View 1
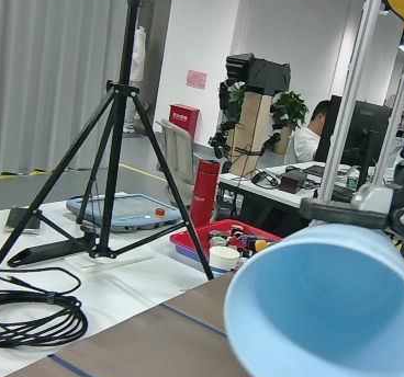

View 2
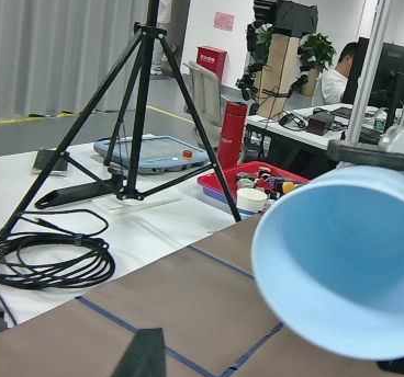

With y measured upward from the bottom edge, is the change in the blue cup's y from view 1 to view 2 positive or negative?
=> Positive.
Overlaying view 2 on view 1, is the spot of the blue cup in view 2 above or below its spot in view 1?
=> Above.
